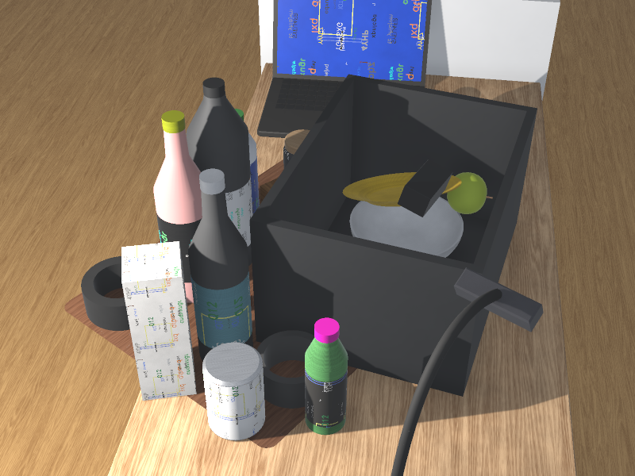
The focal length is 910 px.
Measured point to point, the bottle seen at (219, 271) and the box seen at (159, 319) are 0.3 feet apart.
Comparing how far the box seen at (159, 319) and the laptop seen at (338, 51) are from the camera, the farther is the laptop.
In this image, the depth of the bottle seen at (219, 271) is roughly 3.8 feet.
